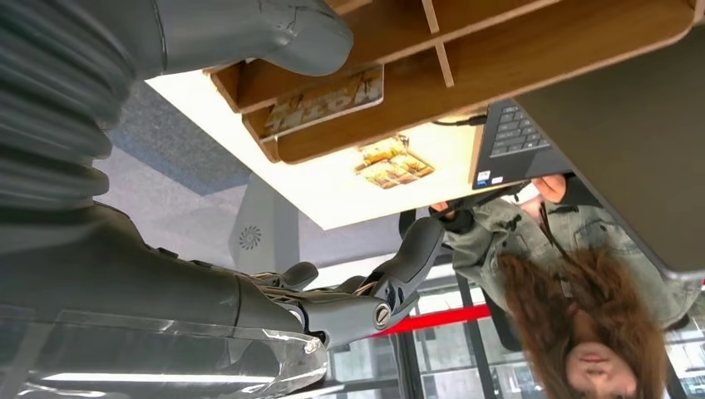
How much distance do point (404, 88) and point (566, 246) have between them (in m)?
0.752

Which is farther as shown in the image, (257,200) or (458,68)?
(257,200)

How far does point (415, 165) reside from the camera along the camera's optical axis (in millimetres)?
486

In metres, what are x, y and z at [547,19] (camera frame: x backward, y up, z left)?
(-0.168, 0.088, -0.093)

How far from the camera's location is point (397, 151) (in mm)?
447

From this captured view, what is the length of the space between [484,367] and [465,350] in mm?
202

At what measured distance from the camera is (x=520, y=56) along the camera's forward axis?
0.166 metres

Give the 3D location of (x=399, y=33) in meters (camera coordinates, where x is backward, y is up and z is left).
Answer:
(-0.158, 0.075, -0.021)

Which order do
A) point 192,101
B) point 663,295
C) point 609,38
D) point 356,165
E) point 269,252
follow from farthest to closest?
point 269,252, point 663,295, point 356,165, point 192,101, point 609,38

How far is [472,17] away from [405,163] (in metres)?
0.328

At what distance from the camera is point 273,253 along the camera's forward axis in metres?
1.238

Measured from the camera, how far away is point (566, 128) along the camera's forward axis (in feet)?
0.797

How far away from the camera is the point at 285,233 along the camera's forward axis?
1.342 m

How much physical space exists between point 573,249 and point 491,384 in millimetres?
2755

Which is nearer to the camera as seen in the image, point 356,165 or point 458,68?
point 458,68

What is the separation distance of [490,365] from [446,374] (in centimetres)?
38.7

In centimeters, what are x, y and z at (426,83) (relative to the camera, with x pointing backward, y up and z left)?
(-18.0, 6.1, -3.7)

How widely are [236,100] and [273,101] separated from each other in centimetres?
2.0

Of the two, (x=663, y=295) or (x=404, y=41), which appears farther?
(x=663, y=295)

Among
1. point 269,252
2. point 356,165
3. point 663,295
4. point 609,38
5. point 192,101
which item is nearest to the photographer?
point 609,38

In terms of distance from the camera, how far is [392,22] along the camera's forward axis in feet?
0.530

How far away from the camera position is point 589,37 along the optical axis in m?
0.158

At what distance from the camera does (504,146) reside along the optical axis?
44.9cm
